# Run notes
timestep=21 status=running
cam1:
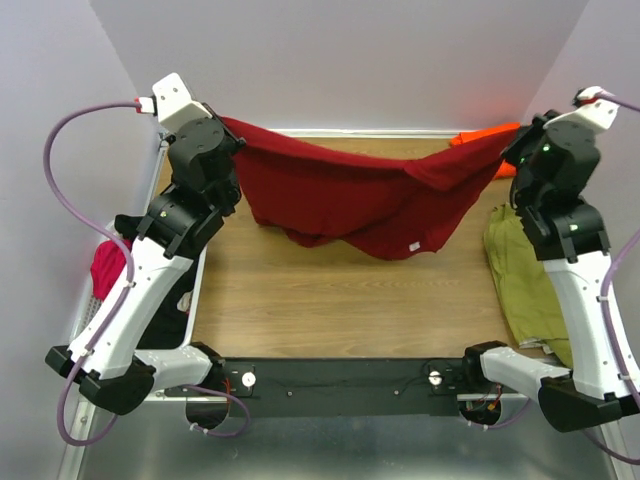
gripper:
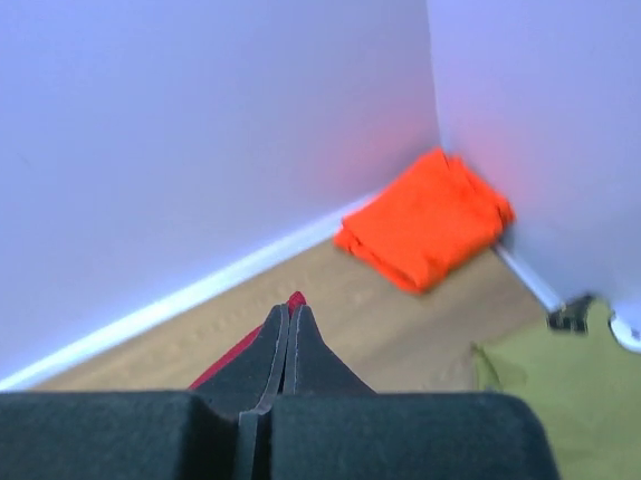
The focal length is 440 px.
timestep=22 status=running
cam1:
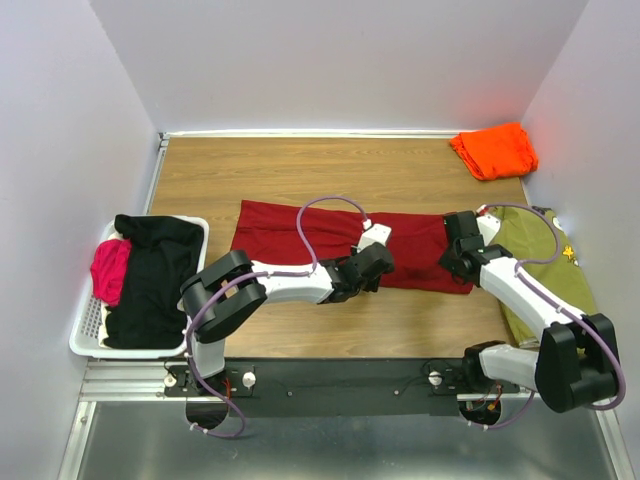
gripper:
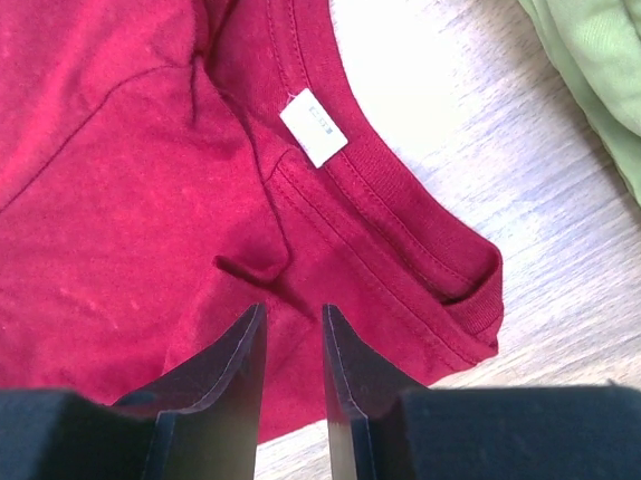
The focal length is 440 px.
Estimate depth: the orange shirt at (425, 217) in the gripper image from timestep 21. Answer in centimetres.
66.6
